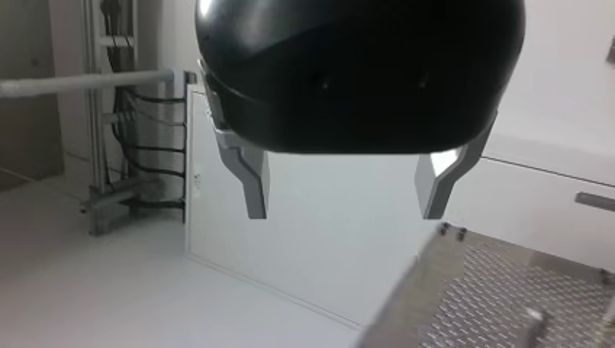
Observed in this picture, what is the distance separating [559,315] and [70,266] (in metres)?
1.644

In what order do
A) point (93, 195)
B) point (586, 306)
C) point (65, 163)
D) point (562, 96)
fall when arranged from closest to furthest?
point (586, 306)
point (562, 96)
point (93, 195)
point (65, 163)

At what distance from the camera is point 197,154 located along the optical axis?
5.298ft

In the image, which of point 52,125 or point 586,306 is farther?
point 52,125

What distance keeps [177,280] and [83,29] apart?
984mm

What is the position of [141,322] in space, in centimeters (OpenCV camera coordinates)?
(-55.0, 43.4, 142.2)

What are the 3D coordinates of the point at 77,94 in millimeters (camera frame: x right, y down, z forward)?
(-1164, -460, 2192)

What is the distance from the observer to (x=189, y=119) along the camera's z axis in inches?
62.45

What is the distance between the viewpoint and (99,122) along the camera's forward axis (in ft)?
5.679

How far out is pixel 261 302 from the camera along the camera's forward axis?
158.8 centimetres

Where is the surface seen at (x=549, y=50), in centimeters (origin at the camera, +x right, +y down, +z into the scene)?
(65.7, -38.3, 123.0)

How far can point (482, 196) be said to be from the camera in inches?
46.28

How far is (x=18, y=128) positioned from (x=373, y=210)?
183.5 centimetres

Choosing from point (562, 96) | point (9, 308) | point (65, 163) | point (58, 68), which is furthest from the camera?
point (65, 163)

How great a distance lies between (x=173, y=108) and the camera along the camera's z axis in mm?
1890

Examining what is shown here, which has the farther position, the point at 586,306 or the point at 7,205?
the point at 7,205

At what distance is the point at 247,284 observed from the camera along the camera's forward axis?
1.672 meters

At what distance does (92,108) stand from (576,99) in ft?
5.397

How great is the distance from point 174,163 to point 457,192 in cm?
126.8

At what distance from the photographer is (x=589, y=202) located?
3.483ft

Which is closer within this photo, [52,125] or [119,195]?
[119,195]

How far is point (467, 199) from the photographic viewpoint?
1196 millimetres

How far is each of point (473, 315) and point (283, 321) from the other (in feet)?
3.481
